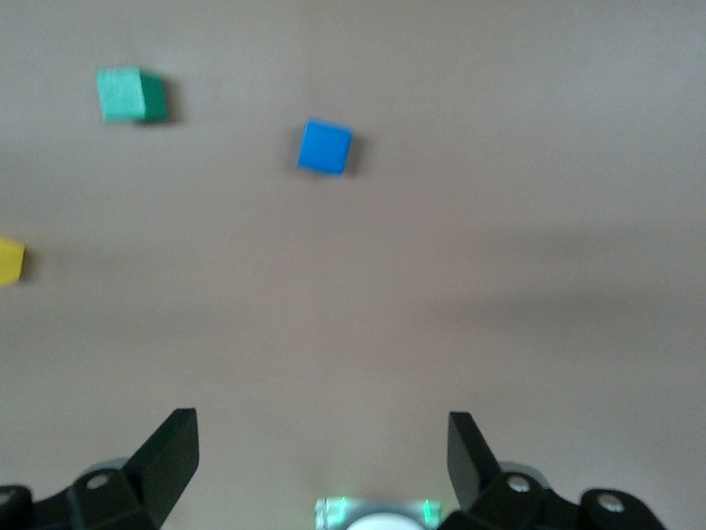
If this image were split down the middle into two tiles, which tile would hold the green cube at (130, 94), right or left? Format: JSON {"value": "left"}
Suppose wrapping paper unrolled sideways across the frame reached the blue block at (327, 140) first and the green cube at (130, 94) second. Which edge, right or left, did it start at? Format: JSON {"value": "right"}
